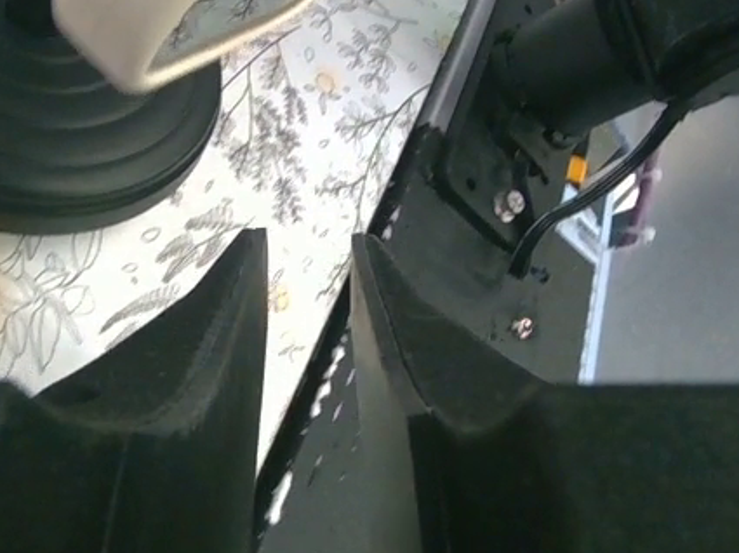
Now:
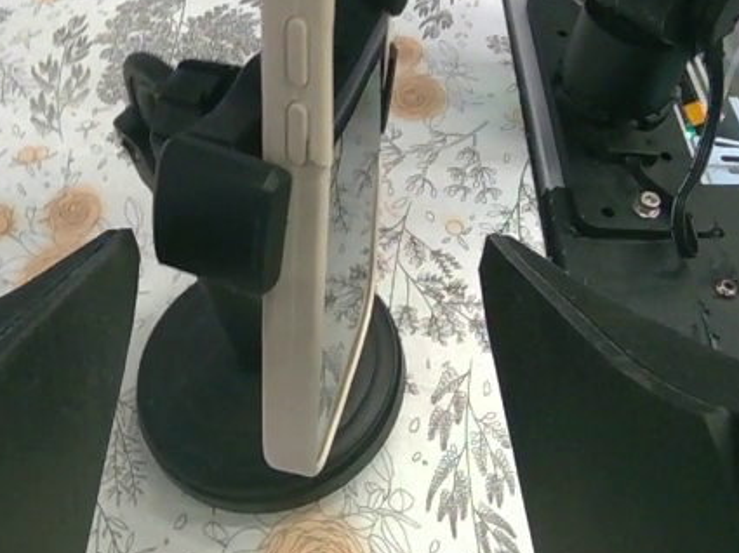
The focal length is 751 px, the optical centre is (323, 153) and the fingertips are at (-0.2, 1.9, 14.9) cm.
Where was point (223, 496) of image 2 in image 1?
out of view
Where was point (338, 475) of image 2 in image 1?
[29, 216]
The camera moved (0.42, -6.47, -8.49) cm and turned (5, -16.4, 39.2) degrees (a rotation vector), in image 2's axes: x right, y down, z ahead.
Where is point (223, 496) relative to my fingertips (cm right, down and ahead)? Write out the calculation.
Same point in image 1: out of view, so can't triangulate
Depth ≈ 28.3 cm
Right of the camera = (x - centre x) * depth / focal length = (223 - 323) * 28.3 / 751 = -3.8 cm
Down from the camera = (y - centre y) * depth / focal length = (496 - 153) * 28.3 / 751 = 12.9 cm
From the fingertips = (right, down, depth) - fingertips = (-3.8, 12.9, 28.3) - (-0.2, 1.9, 14.9) = (-3.6, 11.0, 13.4) cm
Between the fingers? no
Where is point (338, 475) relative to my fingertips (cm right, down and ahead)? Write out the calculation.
Same point in image 1: (29, 216)
Lens distortion: small
With the camera's turn undone = (29, 216) rotated by (-5, 16.4, -39.2) degrees = (360, 370)
Parallax in y = 370 - 475 = -105 px
Pixels from centre = 370 - 153 = 217 px
Depth = (focal length * move down - pixels from centre * move ahead) / parallax = (751 * (-6.47) - 217 * (-8.49)) / (-105) = (-4858.97 - (-1842.33)) / (-105) = -3016.64 / (-105) = 28.7 cm
Right of the camera = (x - centre x) * depth / focal length = (338 - 323) * 28.7 / 751 = 0.6 cm
Down from the camera = (y - centre y) * depth / focal length = (475 - 153) * 28.7 / 751 = 12.3 cm
From the fingertips = (right, down, depth) - fingertips = (0.6, 12.3, 28.7) - (-0.2, 1.9, 14.9) = (0.8, 10.4, 13.8) cm
Between the fingers? no
